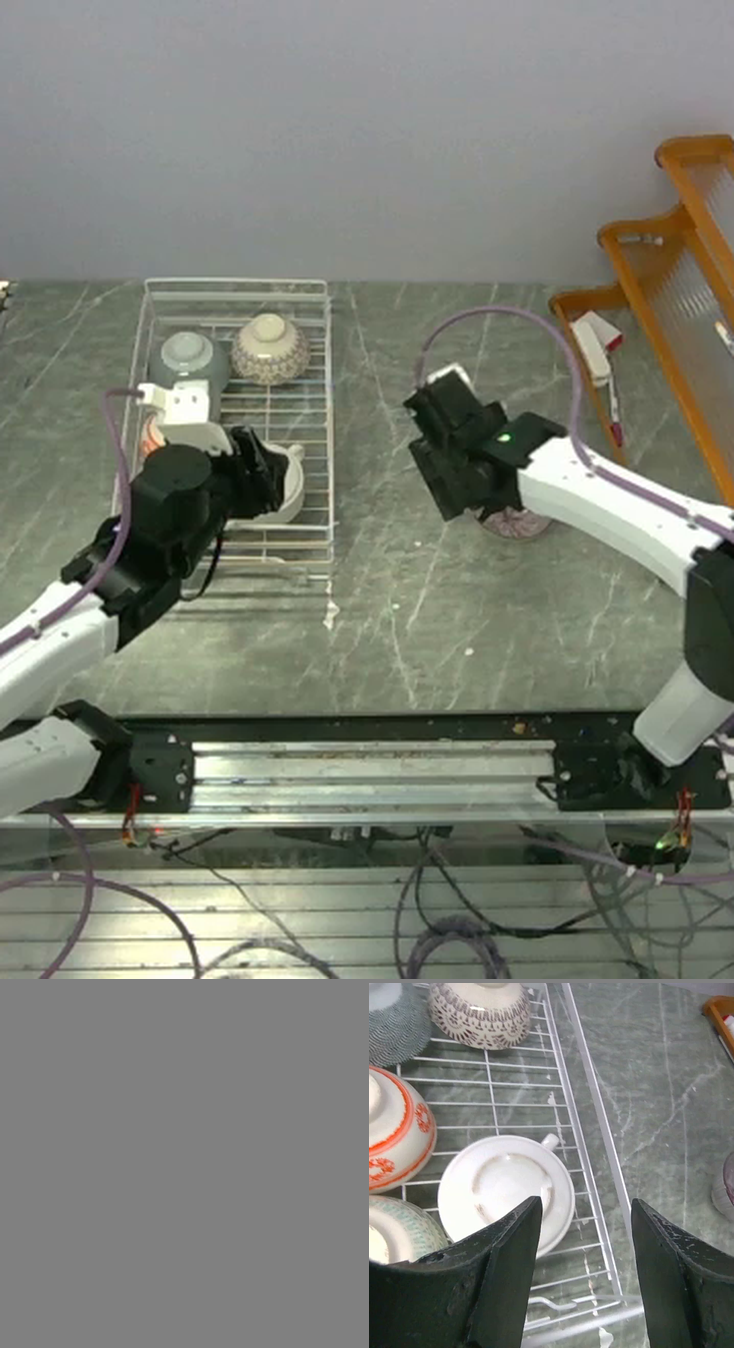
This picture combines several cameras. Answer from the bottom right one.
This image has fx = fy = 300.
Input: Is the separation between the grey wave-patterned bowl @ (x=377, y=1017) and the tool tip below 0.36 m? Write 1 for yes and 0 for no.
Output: 1
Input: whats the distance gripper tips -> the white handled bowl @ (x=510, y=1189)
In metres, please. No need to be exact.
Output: 0.10 m.
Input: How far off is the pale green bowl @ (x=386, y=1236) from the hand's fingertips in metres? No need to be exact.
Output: 0.14 m.
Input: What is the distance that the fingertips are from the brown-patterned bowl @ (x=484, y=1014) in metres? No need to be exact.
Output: 0.25 m.
